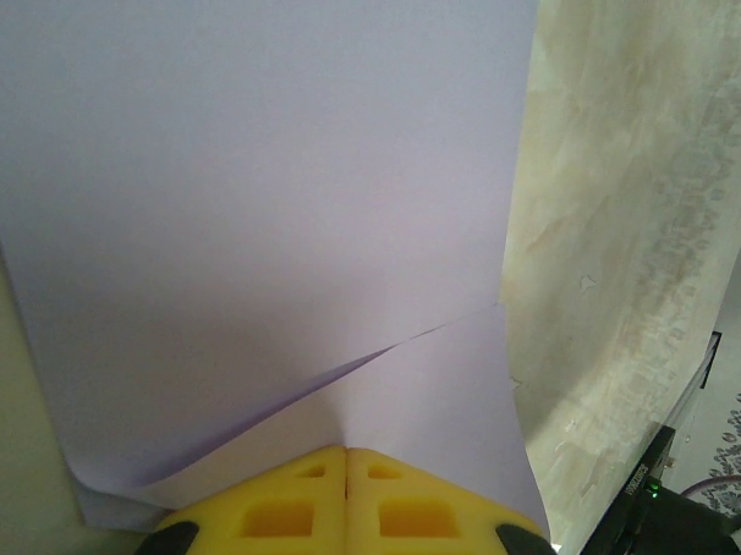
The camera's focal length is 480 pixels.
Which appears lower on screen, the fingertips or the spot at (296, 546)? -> the spot at (296, 546)
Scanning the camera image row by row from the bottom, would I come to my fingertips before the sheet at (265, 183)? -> yes
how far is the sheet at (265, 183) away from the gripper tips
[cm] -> 5.8 cm
